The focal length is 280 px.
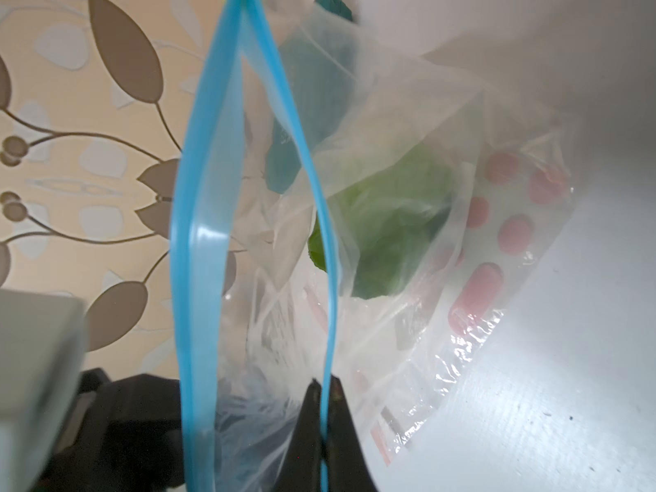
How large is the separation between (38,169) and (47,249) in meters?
0.126

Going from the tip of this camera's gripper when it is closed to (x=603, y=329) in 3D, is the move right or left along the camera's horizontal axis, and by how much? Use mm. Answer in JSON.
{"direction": "right", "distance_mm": 175}

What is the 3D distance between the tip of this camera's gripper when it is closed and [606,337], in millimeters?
194

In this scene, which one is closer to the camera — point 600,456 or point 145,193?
point 600,456

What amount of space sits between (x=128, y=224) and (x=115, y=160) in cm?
11.0

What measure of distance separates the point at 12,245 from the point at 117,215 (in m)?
0.151

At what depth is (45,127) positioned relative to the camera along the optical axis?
0.424 metres

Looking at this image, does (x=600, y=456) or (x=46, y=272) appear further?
(x=46, y=272)

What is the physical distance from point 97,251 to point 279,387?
1.364 ft

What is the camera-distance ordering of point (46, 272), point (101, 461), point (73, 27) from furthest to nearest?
1. point (46, 272)
2. point (73, 27)
3. point (101, 461)

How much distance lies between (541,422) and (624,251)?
122mm

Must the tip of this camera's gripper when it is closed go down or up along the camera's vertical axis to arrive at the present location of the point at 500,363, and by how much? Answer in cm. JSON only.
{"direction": "down", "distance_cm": 3.9}

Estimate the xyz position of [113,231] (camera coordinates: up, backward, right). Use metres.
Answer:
(0.026, -0.502, -0.402)

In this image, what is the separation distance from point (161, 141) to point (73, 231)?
0.702 ft

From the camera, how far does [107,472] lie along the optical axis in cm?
10.4

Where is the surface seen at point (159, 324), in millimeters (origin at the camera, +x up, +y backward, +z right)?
(-159, -588, -365)

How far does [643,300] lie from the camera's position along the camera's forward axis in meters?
0.166

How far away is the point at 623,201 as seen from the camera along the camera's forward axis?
0.173 m

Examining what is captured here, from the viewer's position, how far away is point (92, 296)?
1.668 ft

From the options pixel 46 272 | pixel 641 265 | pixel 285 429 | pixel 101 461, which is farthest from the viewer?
pixel 46 272

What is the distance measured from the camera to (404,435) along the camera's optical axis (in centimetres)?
30.1

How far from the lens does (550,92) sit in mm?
204

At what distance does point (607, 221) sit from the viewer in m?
0.179

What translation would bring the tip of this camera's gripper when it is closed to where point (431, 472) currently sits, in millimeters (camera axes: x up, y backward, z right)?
(-156, -178, 103)

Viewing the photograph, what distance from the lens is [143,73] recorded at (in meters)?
0.475

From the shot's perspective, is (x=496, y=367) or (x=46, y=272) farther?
(x=46, y=272)

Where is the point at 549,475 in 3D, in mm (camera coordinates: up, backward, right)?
(-150, -200, 154)
